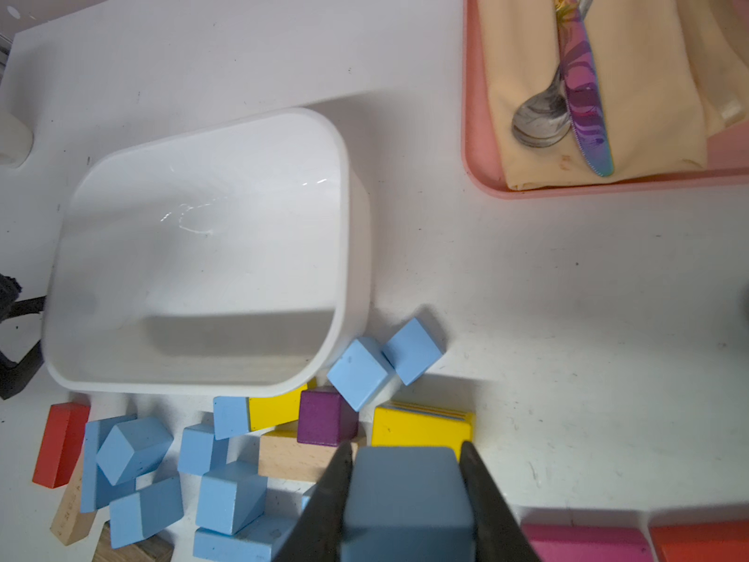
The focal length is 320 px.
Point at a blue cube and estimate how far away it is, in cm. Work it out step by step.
Pixel: (413, 352)
Edges: (396, 333), (426, 370)
Apparent size = sqrt((426 - 396)^2 + (370 - 333)^2) = 48 px
True size: about 2.9 cm
Distance from the camera = focal length * true size / apparent size = 320 * 2.9 / 48 = 19.3 cm
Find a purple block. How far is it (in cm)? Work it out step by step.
Pixel: (328, 418)
Edges: (299, 413), (358, 419)
Apparent size = sqrt((358 - 299)^2 + (419 - 413)^2) = 59 px
True size: about 3.8 cm
Distance from the camera = focal length * true size / apparent size = 320 * 3.8 / 59 = 20.6 cm
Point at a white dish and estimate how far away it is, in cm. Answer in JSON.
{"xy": [209, 287], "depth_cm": 27.3}
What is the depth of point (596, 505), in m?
0.174
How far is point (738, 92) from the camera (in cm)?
17.0
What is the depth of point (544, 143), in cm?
19.8
